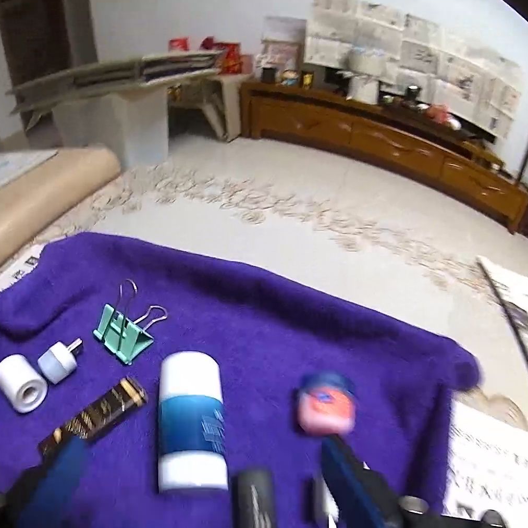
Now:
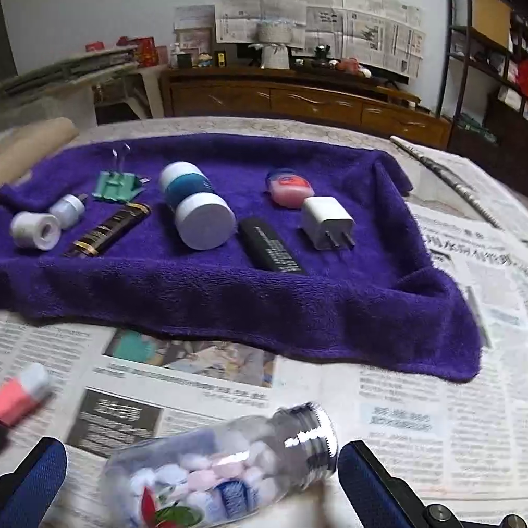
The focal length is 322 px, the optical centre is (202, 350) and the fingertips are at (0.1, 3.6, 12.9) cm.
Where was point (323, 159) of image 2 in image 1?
[387, 345]
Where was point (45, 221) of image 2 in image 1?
[28, 384]
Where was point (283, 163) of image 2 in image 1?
[336, 337]
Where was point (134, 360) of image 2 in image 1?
out of view
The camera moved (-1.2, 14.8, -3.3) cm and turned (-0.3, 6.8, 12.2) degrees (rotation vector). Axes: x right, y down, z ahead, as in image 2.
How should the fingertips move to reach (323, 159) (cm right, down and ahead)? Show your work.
Same point in image 1: (387, 345)
Lens distortion: too large to triangulate
Depth ≈ 24.7 cm
Right of the camera ≈ 11.3 cm
Down from the camera ≈ -17.8 cm
From the fingertips = (right, down, depth) - fingertips = (11.3, -17.8, 24.7) - (0.1, 3.6, 12.9) = (11.2, -21.4, 11.8) cm
Between the fingers? no
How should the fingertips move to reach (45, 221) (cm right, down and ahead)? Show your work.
Same point in image 1: (28, 384)
Lens distortion: too large to triangulate
Depth ≈ 20.8 cm
Right of the camera ≈ -11.9 cm
Down from the camera ≈ -9.8 cm
From the fingertips = (right, down, depth) - fingertips = (-11.9, -9.8, 20.8) - (0.1, 3.6, 12.9) = (-12.0, -13.4, 7.9) cm
Between the fingers? no
